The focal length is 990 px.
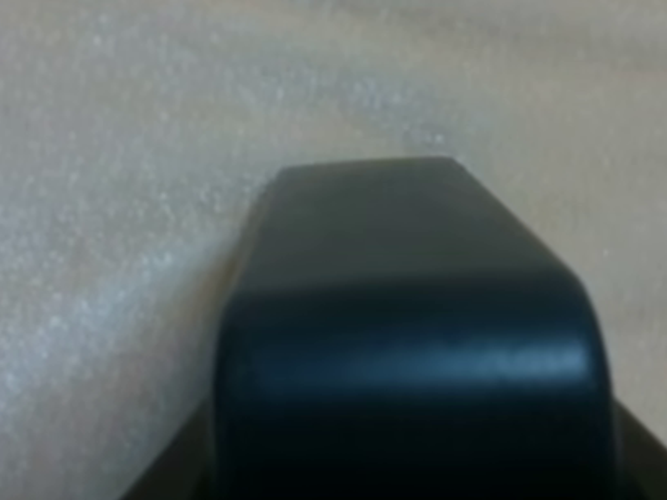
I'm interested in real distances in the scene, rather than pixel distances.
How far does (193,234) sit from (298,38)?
4.0cm

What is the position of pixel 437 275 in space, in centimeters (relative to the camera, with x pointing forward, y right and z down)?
(9.2, 1.0, 0.2)

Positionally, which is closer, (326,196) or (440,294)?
(440,294)

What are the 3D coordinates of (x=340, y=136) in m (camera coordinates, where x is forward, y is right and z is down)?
(0.180, 0.001, -0.021)

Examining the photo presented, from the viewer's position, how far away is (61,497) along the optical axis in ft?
0.628

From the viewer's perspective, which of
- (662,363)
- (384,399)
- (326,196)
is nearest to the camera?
(384,399)

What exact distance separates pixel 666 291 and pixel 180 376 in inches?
3.71

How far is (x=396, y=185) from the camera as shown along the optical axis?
150 mm

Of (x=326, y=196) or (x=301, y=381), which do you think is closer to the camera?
(x=301, y=381)

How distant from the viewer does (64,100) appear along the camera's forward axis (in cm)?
17.5

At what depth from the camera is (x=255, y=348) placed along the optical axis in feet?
0.286

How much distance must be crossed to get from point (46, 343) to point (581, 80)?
0.357 feet

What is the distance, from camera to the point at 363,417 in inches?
3.36

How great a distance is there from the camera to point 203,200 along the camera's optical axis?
0.181m

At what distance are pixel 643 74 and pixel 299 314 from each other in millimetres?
117

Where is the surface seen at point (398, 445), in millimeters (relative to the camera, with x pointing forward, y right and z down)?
(85, 6, 17)

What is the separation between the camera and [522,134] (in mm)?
183

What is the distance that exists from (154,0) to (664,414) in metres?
0.125

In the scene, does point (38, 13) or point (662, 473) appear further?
point (38, 13)

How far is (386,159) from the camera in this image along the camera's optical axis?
18.2cm

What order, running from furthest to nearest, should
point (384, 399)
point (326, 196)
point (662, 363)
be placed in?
point (662, 363), point (326, 196), point (384, 399)

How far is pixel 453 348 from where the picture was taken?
87mm

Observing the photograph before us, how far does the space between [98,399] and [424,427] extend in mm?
115
